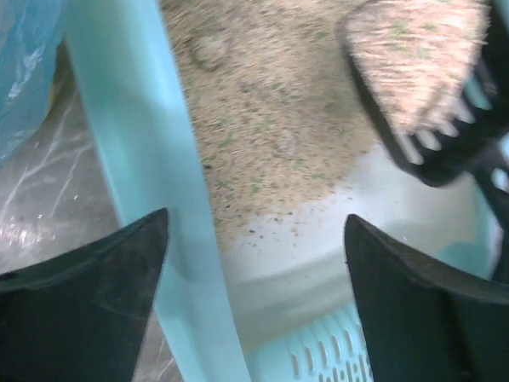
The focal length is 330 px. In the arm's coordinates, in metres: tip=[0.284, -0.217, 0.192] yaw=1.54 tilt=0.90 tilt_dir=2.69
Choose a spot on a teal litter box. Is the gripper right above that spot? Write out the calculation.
Teal litter box: at (122, 57)
Where the gripper would land: (177, 184)
Gap right in the image ~ -0.052 m
Gap up in the image ~ 0.072 m
Image right, in the arm's axes = (cos(yaw), sin(yaw)) = (cos(1.54), sin(1.54)) = (0.031, 1.000)
Image up, in the arm's axes = (-sin(yaw), cos(yaw)) = (-1.000, 0.031)
Move = gap right * image right + gap up * image up = -0.052 * (0.031, 1.000) + 0.072 * (-1.000, 0.031) = (-0.074, -0.050) m
Target = tip + move = (0.284, -0.217) + (-0.074, -0.050) = (0.210, -0.267) m
Distance to move = sqrt((-0.074)**2 + (-0.050)**2) = 0.089 m
Lined up (within 0.02 m)? 0.089 >= 0.02, so no
